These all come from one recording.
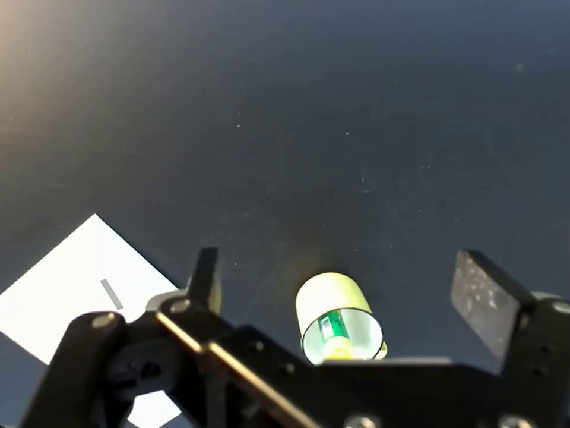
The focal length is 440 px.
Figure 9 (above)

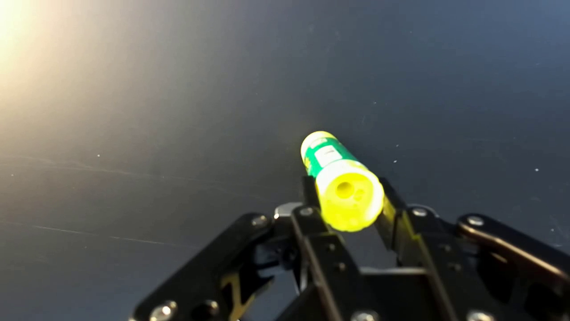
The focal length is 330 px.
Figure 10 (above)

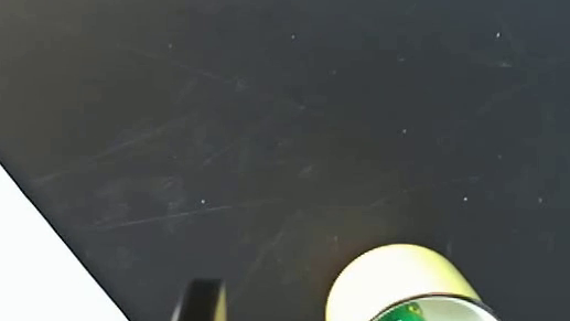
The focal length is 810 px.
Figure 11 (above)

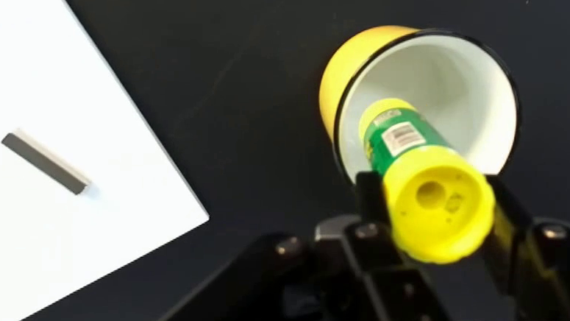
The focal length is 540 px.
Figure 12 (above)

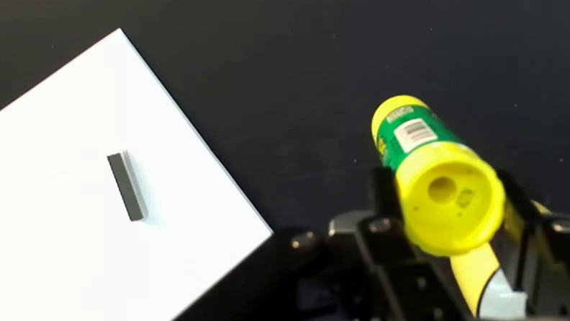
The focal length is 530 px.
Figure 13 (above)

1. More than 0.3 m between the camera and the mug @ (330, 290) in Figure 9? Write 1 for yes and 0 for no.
1
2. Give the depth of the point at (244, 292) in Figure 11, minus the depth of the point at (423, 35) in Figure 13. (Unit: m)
0.130 m.
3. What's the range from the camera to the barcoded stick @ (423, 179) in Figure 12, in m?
Around 0.159 m.
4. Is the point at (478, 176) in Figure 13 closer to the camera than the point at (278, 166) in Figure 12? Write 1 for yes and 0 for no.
1
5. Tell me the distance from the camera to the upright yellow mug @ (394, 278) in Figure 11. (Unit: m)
Around 0.422 m.
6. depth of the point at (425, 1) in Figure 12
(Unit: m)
Around 0.323 m.
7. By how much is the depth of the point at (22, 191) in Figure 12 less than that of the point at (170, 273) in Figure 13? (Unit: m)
0.066 m.
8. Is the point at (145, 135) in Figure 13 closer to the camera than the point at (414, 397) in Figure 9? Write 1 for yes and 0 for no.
0
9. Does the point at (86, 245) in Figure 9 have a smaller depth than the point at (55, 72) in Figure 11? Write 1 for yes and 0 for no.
0
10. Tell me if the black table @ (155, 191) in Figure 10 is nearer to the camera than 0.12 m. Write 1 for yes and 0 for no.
0
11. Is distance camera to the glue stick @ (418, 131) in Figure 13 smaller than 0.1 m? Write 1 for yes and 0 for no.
0
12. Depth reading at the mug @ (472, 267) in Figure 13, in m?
Around 0.331 m.
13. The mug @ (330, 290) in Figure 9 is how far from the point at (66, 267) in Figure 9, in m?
Around 0.323 m.
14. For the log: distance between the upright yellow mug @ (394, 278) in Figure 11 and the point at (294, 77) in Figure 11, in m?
Around 0.122 m.
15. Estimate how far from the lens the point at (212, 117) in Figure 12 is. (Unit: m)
Around 0.336 m.
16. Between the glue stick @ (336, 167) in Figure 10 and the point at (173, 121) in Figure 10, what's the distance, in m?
Around 0.153 m.
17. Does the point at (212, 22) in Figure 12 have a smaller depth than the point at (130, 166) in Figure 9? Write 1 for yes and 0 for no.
1
